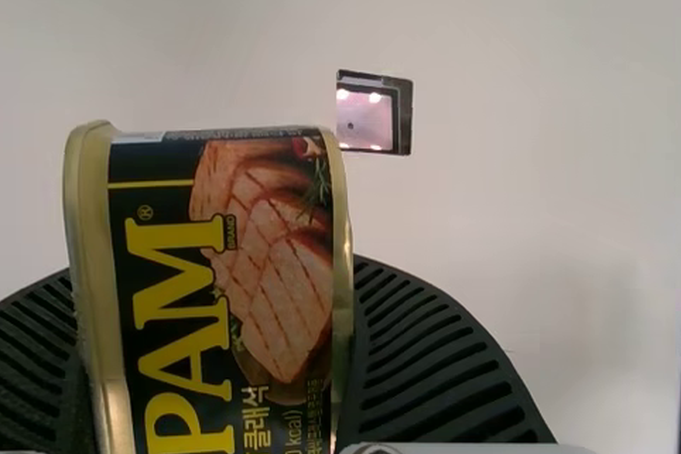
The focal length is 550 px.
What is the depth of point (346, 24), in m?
0.350
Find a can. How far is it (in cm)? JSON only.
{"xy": [226, 351], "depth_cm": 9.7}
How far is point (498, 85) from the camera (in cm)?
41.5
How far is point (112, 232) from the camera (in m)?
0.092
